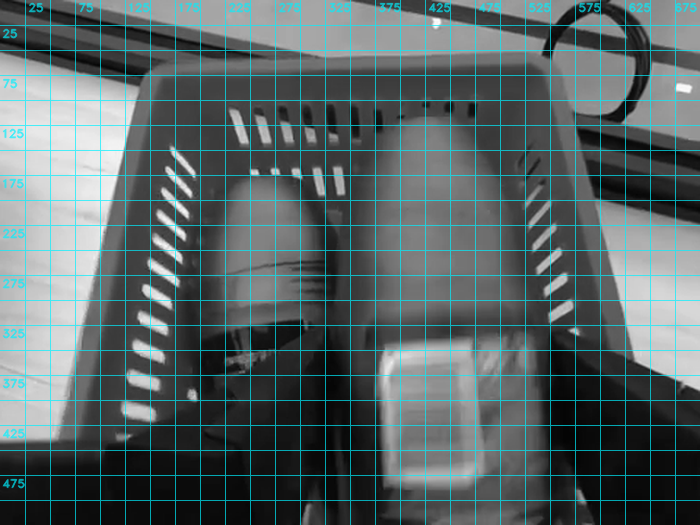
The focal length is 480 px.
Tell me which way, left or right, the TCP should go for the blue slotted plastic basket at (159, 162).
left
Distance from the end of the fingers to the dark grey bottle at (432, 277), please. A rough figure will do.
3cm
